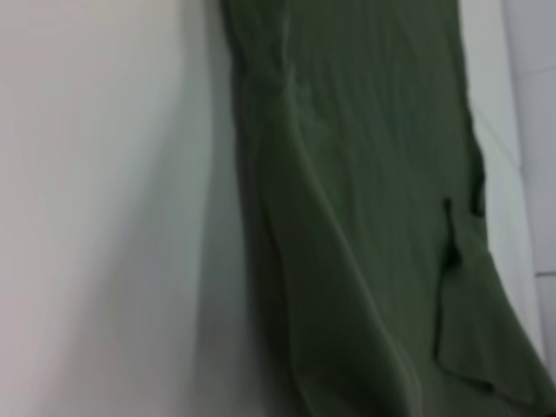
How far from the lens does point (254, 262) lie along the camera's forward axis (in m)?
0.263

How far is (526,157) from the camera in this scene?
965 millimetres

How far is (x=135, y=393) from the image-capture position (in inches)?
7.58

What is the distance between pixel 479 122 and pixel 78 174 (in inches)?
25.85

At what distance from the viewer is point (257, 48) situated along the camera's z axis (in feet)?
0.895

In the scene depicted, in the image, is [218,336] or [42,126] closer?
[42,126]

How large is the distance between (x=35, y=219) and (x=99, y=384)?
0.196 ft

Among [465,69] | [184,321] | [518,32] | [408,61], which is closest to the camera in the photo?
[184,321]

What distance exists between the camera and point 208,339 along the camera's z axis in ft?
0.748

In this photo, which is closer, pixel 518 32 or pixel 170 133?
pixel 170 133

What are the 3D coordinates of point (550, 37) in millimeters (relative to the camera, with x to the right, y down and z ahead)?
(513, -322, 985)

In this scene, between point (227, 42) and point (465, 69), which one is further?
point (465, 69)

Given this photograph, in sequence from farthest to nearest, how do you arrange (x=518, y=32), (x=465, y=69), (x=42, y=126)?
(x=518, y=32), (x=465, y=69), (x=42, y=126)

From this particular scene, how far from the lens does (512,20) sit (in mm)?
1039

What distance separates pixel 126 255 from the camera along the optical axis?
19.8 centimetres

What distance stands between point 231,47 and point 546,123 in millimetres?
856

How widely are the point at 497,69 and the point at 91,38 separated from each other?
2.776 feet

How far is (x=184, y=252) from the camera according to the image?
0.223 metres

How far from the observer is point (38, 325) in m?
0.166

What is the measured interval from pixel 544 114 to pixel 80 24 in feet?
3.133

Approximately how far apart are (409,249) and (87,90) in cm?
30.4

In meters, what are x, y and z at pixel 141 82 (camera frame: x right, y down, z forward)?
(-0.054, -0.053, 0.219)

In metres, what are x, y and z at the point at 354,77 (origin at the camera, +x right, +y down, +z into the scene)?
(0.061, -0.099, 0.392)
